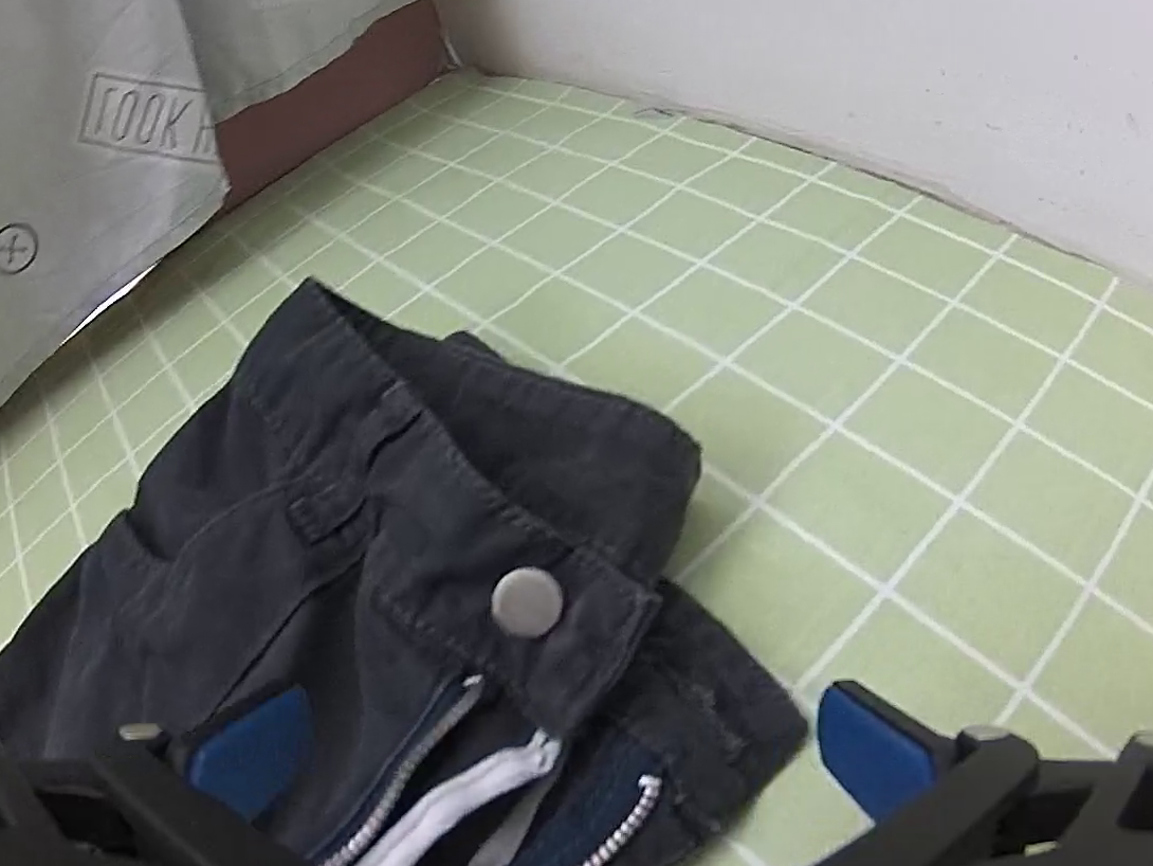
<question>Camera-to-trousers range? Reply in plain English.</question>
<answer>From the lens, the trousers are about 7.4 inches away.</answer>
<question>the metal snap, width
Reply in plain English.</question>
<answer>The breadth of the metal snap is about 0.7 inches.</answer>
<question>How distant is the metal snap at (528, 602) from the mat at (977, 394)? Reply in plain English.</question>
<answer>The straight-line distance between the mat and the metal snap is 6.3 inches.</answer>
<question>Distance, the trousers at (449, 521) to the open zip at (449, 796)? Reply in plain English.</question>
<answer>Measured in 3D, the distance from the trousers to the open zip is 2.6 inches.</answer>
